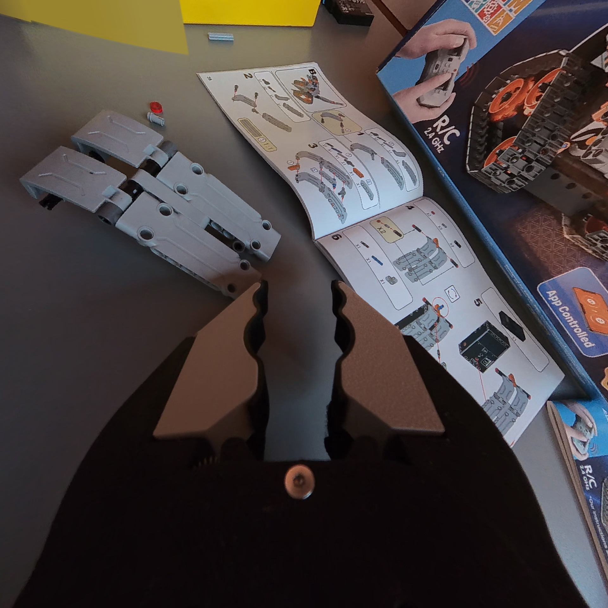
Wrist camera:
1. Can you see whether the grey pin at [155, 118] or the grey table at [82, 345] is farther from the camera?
The grey pin
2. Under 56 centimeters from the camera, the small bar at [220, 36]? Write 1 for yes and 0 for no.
1
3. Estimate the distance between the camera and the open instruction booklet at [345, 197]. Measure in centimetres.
18.6 centimeters
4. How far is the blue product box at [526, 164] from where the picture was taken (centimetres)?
17.0 centimeters
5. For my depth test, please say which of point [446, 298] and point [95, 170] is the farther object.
Point [446, 298]
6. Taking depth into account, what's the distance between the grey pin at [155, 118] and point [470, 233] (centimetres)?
26.5 centimeters
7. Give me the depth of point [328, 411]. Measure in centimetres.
14.3 centimeters
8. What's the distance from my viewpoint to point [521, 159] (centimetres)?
17.1 centimeters
